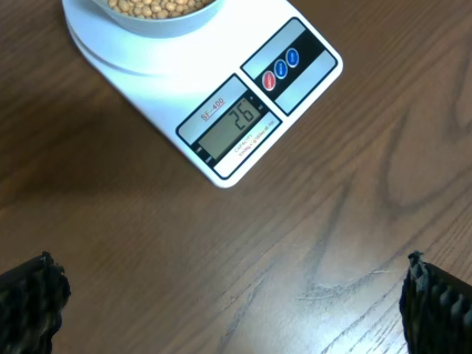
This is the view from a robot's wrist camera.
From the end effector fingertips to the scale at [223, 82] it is 209mm.
